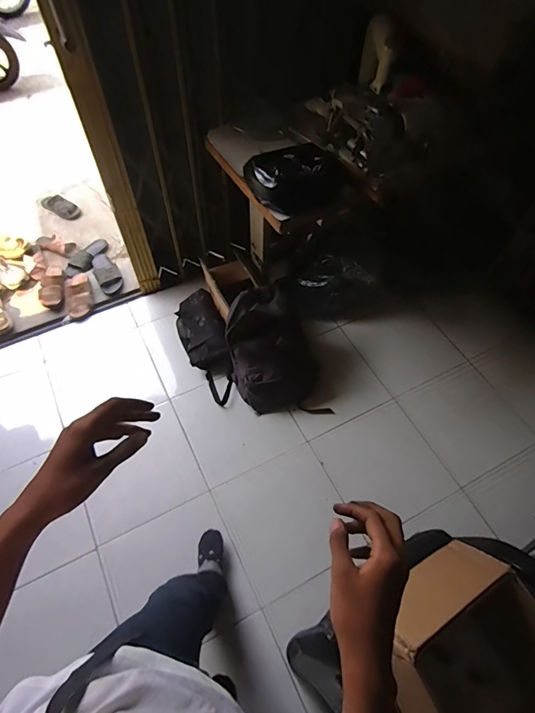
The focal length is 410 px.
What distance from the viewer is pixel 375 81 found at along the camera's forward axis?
1.132m

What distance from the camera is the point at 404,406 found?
1651 mm

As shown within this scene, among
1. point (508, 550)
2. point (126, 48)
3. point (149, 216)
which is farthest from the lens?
point (149, 216)

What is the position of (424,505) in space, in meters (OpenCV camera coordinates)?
(0.553, 0.525, 1.451)

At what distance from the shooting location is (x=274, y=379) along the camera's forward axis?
1.534 metres

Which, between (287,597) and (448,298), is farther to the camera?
(448,298)

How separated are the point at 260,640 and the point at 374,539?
3.599 ft

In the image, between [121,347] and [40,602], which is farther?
[121,347]

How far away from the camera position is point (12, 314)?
1.837 metres

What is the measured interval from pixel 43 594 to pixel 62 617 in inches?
3.82

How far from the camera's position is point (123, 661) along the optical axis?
50.8 centimetres

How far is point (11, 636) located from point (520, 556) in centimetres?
140.5

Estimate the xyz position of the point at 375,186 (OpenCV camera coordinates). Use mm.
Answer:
(316, -501, 1210)

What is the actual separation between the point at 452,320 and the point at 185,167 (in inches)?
50.15

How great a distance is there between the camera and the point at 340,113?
1.223m

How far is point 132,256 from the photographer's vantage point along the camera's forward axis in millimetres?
1745

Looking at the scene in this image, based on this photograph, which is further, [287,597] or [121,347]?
[121,347]

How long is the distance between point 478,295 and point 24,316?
199.9 centimetres

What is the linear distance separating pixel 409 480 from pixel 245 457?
609 millimetres

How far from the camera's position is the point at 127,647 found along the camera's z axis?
20.92 inches

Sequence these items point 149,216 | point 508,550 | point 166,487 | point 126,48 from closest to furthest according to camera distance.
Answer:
point 508,550
point 126,48
point 166,487
point 149,216

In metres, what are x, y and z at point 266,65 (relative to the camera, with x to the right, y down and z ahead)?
(-0.003, -0.965, 1.364)

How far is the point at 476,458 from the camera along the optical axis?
1521mm
